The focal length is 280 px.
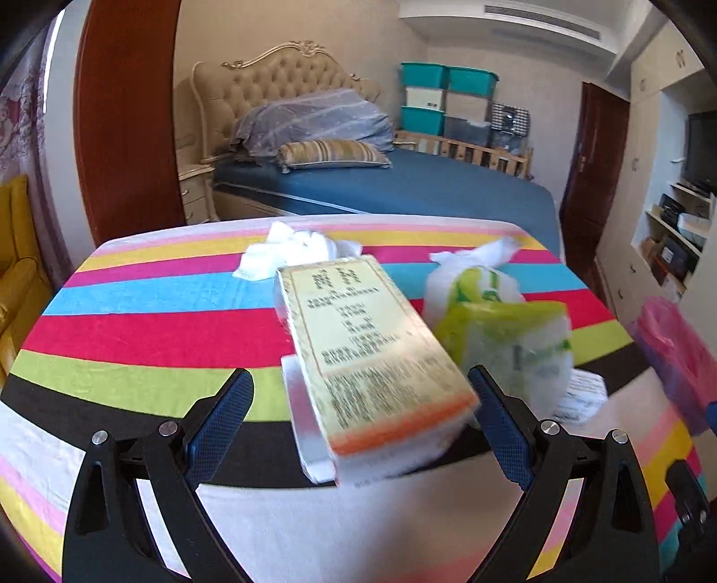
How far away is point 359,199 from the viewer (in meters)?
1.004

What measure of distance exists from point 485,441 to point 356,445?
0.122 m

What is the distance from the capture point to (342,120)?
1.626 meters

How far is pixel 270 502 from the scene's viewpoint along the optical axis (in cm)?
11.6

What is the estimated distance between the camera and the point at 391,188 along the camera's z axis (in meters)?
1.036

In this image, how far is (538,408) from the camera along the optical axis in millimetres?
118

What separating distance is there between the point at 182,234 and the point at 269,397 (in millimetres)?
340

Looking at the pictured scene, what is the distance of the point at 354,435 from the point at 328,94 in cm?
214.7

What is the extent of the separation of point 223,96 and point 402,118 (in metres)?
2.434

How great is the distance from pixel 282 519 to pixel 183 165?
198.2cm

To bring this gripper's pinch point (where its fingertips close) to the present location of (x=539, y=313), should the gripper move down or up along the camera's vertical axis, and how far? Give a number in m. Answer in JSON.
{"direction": "up", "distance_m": 0.025}

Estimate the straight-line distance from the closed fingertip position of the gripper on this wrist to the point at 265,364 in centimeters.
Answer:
9.8

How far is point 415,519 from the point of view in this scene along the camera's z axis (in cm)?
11.3

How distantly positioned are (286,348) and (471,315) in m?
0.141

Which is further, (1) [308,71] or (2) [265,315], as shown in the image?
(1) [308,71]

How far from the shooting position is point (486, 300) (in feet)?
0.539

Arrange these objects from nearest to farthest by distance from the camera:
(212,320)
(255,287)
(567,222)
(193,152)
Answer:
1. (212,320)
2. (255,287)
3. (193,152)
4. (567,222)

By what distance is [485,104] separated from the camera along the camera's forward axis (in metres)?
2.330

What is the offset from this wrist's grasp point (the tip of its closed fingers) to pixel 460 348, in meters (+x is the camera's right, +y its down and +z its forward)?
(0.053, -0.007, 0.009)

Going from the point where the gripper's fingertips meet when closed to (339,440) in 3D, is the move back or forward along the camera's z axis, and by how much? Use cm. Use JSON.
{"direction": "back", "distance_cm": 5.3}

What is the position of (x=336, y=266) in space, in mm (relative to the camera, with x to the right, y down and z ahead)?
(-13, -15, 145)

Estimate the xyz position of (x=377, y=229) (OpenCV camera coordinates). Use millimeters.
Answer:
(24, -94, 389)

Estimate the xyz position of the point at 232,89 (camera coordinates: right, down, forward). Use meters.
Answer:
(-0.866, -1.393, 1.328)

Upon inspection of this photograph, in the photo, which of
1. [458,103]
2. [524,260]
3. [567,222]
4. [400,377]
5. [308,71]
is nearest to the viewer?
[400,377]

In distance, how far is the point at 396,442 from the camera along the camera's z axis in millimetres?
81

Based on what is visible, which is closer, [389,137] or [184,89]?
[184,89]

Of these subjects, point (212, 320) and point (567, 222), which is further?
point (567, 222)
